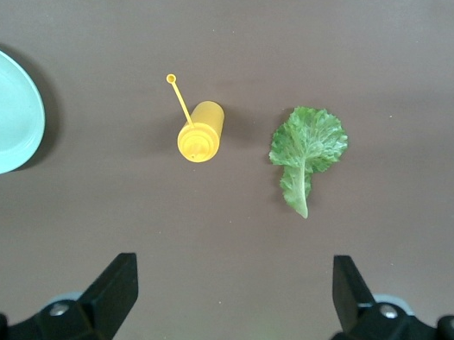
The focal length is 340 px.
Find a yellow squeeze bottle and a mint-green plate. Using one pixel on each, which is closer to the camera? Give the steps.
Yellow squeeze bottle: at (199, 131), depth ~ 36.8 cm
Mint-green plate: at (3, 118), depth ~ 49.1 cm
Comparison: 36.8 < 49.1
Closer to the camera: yellow squeeze bottle
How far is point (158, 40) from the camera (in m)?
0.477
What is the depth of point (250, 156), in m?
0.537
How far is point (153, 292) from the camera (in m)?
0.601
